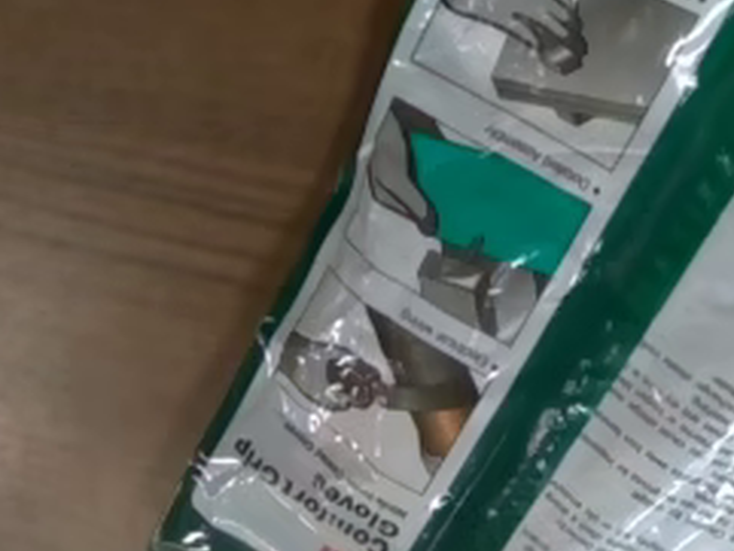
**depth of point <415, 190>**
The depth of point <415, 190> is 22.9 cm.

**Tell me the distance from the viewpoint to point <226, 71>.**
Relative to the camera, point <226, 71> sits at a depth of 26.2 cm.

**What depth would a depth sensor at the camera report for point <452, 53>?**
The image puts point <452, 53> at a depth of 21.7 cm.

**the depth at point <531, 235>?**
From the lens, point <531, 235> is about 22.3 cm away.

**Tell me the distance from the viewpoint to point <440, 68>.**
From where the picture was taken, point <440, 68> is about 21.9 cm away.

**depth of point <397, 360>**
The camera is separated from point <397, 360> by 24.3 cm.

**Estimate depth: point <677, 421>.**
From the lens, point <677, 421> is about 22.1 cm away.

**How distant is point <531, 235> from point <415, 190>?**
From point <415, 190> to point <531, 235> it is 2.9 cm.

